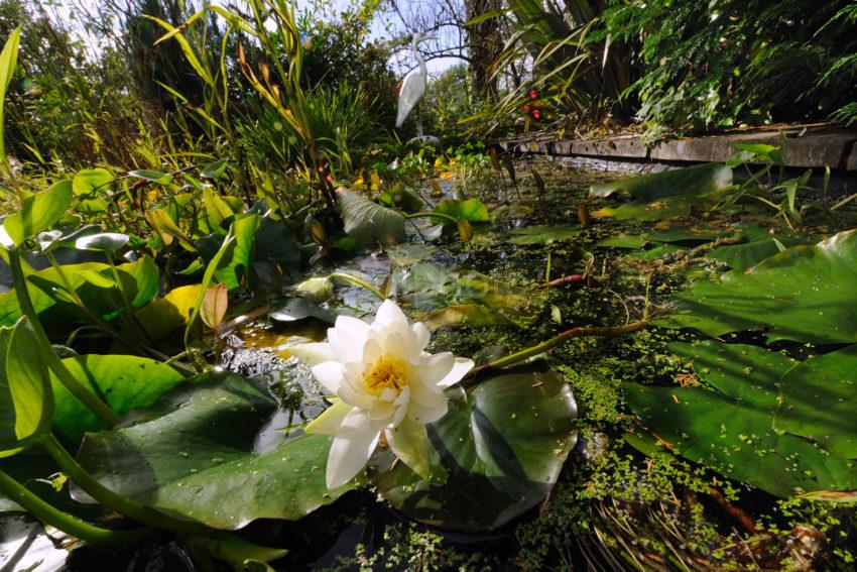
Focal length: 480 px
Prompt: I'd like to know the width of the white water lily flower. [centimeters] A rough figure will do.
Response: 12 cm

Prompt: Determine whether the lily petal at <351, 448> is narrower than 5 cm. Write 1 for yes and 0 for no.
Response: 1

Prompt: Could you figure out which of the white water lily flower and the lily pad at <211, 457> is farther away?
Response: the lily pad

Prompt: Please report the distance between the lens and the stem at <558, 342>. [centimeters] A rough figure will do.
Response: 42 cm

